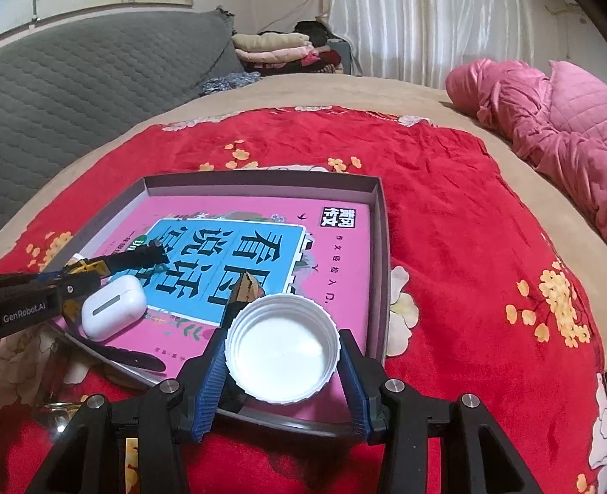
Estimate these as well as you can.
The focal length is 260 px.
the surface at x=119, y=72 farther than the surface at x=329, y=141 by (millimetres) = 247
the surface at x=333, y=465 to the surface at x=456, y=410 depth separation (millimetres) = 34
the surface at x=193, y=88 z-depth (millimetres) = 1059
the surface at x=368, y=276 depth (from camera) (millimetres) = 184
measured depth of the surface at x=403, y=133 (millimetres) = 436
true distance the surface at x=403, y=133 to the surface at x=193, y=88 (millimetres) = 1125
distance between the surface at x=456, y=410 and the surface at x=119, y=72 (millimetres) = 1180
